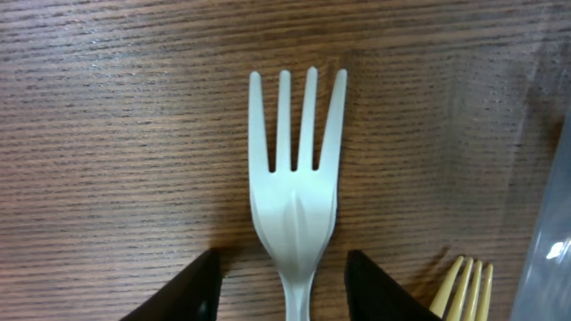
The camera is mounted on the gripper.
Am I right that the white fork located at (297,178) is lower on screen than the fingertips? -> no
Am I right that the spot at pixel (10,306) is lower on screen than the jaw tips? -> yes
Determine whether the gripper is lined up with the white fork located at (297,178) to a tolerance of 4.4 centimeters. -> yes
